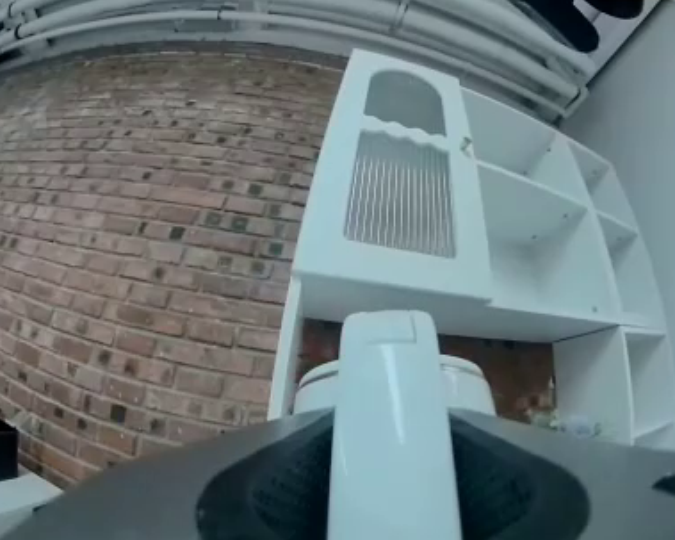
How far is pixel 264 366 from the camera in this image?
2.021ft

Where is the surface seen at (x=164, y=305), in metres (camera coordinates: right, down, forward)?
(-0.442, 0.089, 0.645)

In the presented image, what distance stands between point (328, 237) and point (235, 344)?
405 millimetres

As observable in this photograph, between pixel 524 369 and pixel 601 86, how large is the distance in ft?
5.603

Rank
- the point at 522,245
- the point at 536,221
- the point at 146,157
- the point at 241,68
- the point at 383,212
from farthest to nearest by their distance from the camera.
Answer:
the point at 241,68, the point at 146,157, the point at 522,245, the point at 536,221, the point at 383,212

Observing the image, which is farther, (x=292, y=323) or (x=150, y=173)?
(x=150, y=173)

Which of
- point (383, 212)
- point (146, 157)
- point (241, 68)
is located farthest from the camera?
point (241, 68)

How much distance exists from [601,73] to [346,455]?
2.123m

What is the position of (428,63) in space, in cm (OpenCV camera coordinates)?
(42.7, -106.9, 112.3)

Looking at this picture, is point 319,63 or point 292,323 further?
point 319,63

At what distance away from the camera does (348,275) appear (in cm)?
36.2

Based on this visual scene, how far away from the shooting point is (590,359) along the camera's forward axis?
47.6 centimetres

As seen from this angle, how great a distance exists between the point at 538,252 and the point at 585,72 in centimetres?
111.3

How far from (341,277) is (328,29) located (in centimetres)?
134.2

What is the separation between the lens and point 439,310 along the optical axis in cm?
44.1

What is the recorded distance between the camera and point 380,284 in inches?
14.34

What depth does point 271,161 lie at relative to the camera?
33.48 inches

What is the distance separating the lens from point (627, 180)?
0.830 m

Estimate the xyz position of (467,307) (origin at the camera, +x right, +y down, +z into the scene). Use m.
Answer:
(0.211, 0.062, 0.403)

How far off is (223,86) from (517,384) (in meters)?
1.547

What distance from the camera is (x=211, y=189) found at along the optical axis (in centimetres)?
78.7

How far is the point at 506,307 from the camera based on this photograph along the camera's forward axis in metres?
0.388

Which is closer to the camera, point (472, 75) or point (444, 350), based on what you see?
point (444, 350)
